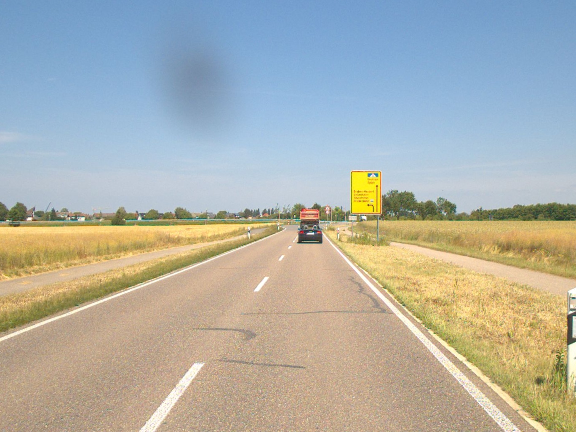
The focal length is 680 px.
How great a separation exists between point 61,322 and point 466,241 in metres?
39.6

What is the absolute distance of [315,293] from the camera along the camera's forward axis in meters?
14.7

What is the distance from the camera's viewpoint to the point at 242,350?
27.2 feet

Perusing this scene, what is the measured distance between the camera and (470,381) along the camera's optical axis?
657 centimetres

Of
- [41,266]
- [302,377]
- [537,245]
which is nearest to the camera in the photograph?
[302,377]

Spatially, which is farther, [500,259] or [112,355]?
[500,259]

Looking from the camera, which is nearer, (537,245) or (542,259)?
(542,259)

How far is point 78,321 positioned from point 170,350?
3.19m

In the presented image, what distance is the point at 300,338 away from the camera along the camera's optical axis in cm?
902

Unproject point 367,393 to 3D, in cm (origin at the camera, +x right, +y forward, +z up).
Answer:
(72, 609, -153)

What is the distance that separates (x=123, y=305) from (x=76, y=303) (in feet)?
3.05

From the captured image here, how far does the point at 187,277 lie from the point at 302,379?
1313 centimetres

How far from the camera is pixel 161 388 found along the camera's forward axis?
20.9 ft

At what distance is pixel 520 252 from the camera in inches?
1300

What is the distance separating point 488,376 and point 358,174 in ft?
140

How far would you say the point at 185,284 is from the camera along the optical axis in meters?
17.1

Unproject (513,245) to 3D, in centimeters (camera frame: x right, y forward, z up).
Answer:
(1207, 3591, -151)

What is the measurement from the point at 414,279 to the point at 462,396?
12726mm

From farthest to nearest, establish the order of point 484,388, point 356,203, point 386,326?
1. point 356,203
2. point 386,326
3. point 484,388

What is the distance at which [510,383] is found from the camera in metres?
6.44

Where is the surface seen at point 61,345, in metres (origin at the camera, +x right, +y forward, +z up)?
(-2.88, 8.79, -1.57)

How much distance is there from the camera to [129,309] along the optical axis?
40.1ft

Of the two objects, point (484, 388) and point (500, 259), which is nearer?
point (484, 388)
